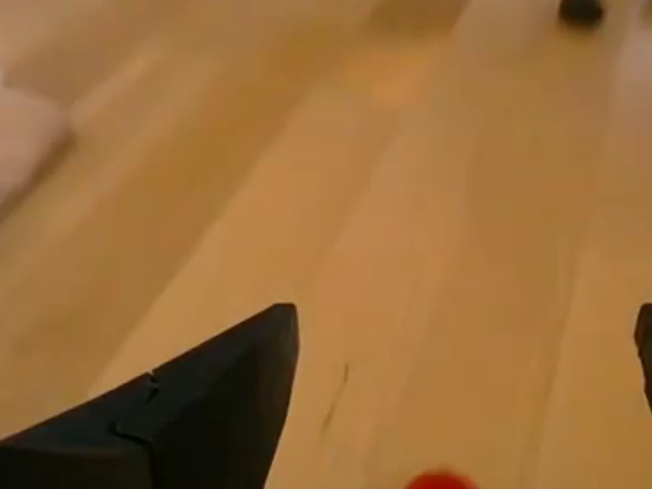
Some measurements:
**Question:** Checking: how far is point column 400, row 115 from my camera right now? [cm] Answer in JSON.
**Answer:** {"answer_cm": 27.9}

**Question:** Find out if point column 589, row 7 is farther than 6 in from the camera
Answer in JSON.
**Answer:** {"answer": true}

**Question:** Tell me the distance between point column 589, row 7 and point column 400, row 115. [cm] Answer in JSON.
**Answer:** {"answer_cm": 14.9}

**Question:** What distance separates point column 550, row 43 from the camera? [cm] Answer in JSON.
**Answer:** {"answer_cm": 31.7}

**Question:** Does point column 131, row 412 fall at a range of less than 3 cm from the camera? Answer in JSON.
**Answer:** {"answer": false}

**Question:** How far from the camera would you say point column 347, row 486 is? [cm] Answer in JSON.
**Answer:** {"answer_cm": 17.5}

